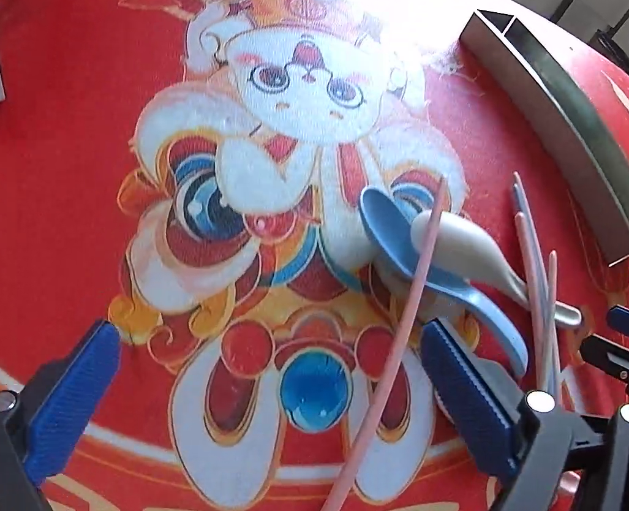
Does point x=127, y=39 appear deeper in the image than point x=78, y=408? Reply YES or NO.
YES
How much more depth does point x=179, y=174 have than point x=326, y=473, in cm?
My estimate is 3.3 cm.
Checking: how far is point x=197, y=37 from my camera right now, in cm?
I'd estimate 23.6 cm.
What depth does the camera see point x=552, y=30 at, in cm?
Point x=552, y=30 sits about 44.9 cm away.
